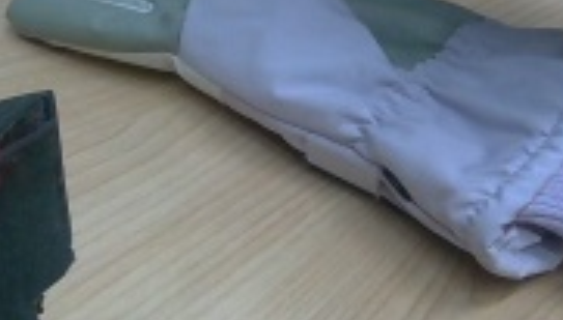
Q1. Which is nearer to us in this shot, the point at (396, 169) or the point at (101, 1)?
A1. The point at (396, 169)

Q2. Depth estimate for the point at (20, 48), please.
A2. 28.1 cm

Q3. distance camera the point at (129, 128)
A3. 23.5 cm

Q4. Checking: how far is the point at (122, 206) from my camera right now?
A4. 20.2 cm

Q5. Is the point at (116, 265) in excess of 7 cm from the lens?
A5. Yes

